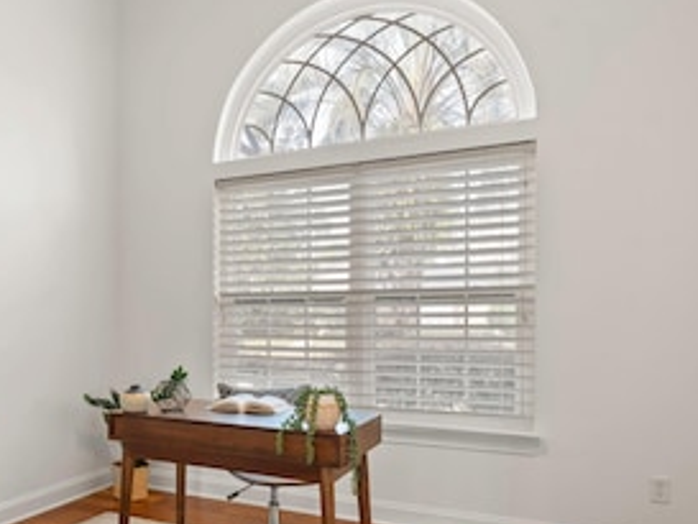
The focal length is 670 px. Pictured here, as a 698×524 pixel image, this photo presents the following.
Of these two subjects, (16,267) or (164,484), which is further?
(164,484)

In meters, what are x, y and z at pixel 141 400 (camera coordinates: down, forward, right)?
(0.59, 2.70, -0.88)

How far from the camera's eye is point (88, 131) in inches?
166

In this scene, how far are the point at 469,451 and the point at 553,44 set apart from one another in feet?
6.95

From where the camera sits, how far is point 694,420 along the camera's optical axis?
11.7 feet

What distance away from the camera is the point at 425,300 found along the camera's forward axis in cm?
392

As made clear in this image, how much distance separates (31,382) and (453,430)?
7.84 ft

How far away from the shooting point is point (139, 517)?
3552 mm

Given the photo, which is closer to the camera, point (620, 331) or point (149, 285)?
point (620, 331)

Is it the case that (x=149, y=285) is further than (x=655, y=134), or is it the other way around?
(x=149, y=285)

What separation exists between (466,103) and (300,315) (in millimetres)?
1482

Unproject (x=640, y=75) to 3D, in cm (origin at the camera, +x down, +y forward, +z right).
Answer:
(-85, 373, 129)

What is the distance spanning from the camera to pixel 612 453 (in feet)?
11.8

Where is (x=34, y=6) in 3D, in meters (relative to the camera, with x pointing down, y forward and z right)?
(-1.54, 3.79, -1.88)

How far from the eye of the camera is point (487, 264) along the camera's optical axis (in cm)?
385

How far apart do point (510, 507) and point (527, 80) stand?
2207 mm

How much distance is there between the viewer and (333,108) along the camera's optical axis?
14.0 feet

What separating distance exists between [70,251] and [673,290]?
323 cm

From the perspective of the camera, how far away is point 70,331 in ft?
12.8

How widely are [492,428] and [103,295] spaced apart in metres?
2.51

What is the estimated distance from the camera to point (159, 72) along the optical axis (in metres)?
4.49
